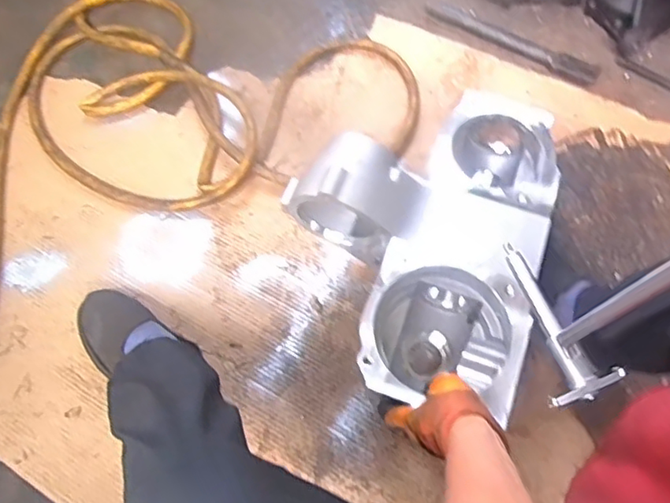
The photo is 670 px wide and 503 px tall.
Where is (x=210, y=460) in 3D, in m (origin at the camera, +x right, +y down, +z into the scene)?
(-0.090, 0.151, 0.425)

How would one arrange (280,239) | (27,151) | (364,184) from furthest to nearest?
1. (27,151)
2. (280,239)
3. (364,184)

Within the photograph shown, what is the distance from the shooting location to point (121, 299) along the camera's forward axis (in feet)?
2.83

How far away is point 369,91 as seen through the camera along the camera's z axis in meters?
1.03

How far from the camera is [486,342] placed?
29.43 inches

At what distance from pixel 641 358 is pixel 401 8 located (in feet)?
2.58

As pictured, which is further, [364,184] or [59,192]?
[59,192]

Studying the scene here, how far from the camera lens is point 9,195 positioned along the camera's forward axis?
991 mm

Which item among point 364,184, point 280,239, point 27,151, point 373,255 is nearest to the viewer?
point 364,184

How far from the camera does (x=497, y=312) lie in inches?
29.07

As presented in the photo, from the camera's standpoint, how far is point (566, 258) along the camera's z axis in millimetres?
889

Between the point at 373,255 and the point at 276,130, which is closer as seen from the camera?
the point at 373,255

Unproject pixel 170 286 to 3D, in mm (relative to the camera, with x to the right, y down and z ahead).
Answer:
(-254, 54, 909)

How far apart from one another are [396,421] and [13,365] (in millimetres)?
587

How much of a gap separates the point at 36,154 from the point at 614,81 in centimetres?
102.5

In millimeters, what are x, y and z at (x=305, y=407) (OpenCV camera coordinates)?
(-42, 220, 830)

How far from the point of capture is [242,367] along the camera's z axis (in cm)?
85.4

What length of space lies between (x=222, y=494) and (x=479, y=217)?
50.4 cm

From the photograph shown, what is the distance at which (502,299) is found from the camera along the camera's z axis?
710 millimetres

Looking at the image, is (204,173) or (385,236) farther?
(204,173)

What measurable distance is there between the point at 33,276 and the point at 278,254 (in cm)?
38.9

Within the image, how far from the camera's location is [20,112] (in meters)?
1.07

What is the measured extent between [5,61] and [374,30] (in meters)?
0.74
